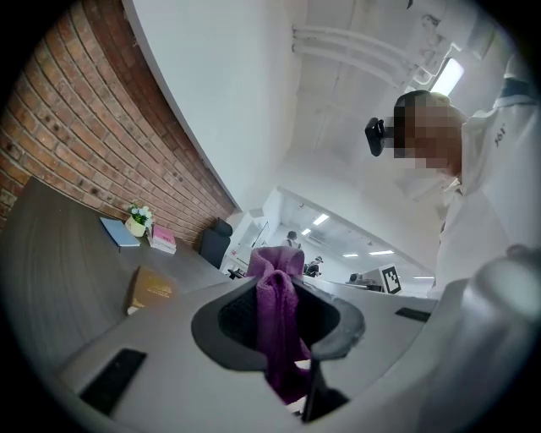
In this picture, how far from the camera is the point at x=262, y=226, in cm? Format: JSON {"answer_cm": 309.2}
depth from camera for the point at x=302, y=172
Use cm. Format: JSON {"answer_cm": 218.8}
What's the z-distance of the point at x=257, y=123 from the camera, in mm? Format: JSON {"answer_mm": 1086}
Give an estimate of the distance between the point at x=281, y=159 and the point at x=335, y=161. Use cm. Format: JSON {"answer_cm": 106.4}
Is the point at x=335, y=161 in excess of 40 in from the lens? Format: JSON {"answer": true}
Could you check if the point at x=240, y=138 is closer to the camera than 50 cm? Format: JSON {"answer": false}
